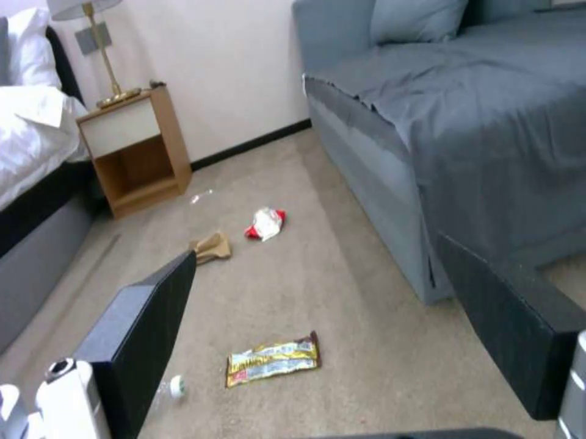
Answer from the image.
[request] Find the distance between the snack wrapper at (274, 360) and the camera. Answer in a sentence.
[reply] The snack wrapper at (274, 360) has a depth from the camera of 62.8 centimetres.
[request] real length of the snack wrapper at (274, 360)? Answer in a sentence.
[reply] Physically, the snack wrapper at (274, 360) is about 20.3 centimetres in length.
